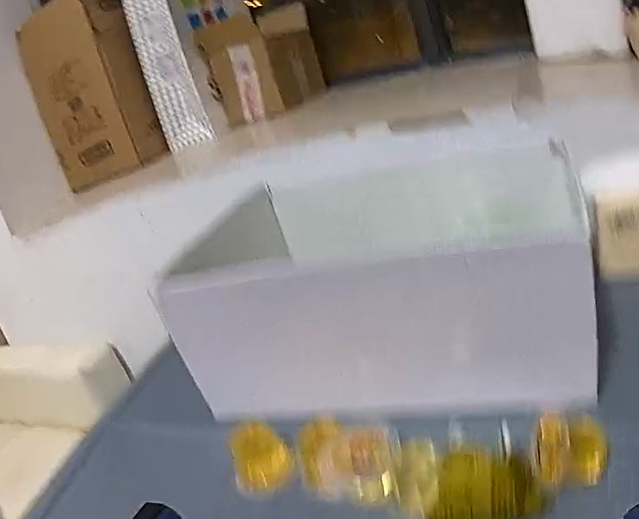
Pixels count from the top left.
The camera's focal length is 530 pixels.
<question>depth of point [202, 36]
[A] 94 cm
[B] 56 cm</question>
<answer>A</answer>
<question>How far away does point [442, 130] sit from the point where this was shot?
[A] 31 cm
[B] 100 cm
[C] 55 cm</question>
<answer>C</answer>
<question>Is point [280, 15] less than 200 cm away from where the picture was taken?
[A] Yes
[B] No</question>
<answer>A</answer>
